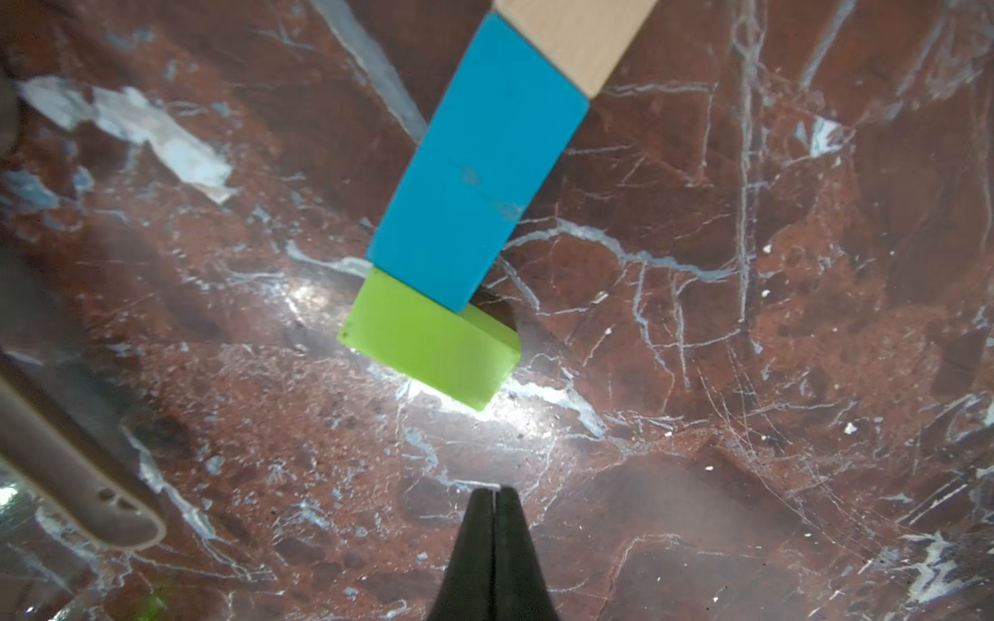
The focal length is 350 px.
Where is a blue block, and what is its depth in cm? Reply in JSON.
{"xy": [509, 115], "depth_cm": 8.1}
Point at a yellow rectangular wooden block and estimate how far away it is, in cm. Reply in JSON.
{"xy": [581, 33], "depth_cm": 7.6}
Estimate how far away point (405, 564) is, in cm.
15.6
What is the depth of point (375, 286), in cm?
9.4
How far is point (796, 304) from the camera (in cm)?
12.7
